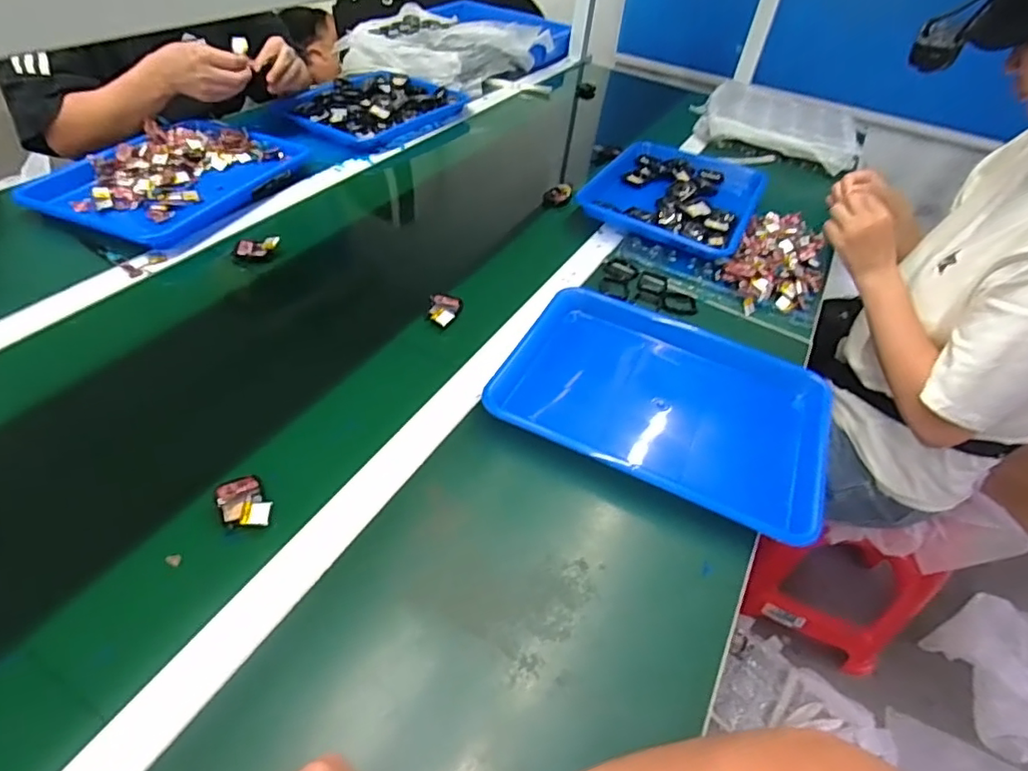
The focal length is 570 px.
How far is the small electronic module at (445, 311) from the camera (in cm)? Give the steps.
Edge pixels: (447, 294), (440, 328)
Actual span ~ 4.2 cm
Span in pixels = sqrt((447 - 440)**2 + (328 - 294)**2) = 35 px
Depth = focal length * actual span / span in pixels = 570 * 4.2 / 35 = 68.4 cm
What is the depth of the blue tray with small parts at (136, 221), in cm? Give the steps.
Edge pixels: (14, 200), (306, 152)
Actual span ~ 43.5 cm
Span in pixels = sqrt((306 - 14)**2 + (200 - 152)**2) = 296 px
Depth = focal length * actual span / span in pixels = 570 * 43.5 / 296 = 83.8 cm
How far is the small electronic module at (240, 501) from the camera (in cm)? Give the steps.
Edge pixels: (214, 501), (272, 501)
Actual span ~ 4.8 cm
Span in pixels = 272 - 214 = 58 px
Depth = focal length * actual span / span in pixels = 570 * 4.8 / 58 = 47.2 cm
